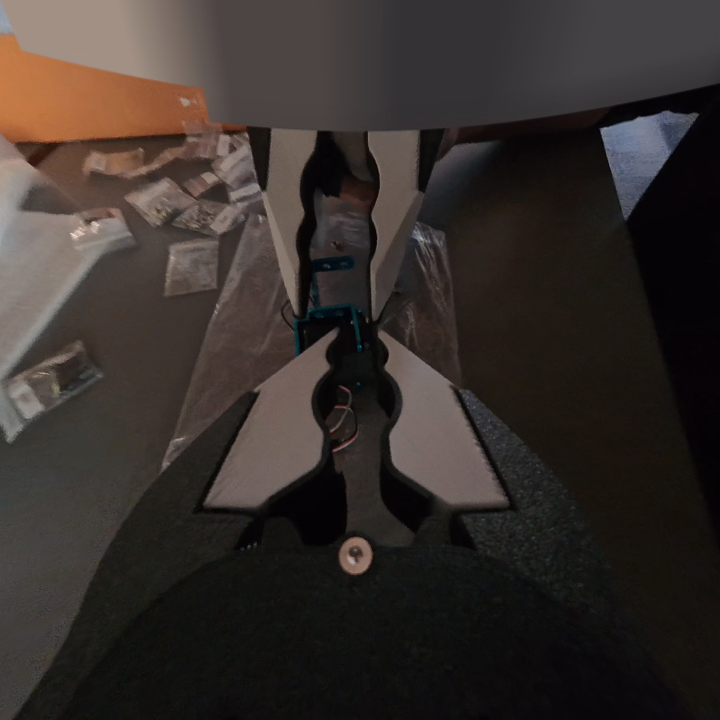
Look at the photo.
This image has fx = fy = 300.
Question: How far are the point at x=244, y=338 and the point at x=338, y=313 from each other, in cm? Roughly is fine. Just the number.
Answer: 9

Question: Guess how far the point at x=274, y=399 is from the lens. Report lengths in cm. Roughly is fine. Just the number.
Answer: 9

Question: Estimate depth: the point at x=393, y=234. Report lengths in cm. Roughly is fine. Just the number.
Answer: 14

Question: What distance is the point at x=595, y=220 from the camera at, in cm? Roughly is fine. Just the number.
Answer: 26

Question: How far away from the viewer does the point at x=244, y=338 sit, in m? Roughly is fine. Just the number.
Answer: 0.22

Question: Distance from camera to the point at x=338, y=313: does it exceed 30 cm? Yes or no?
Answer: No.

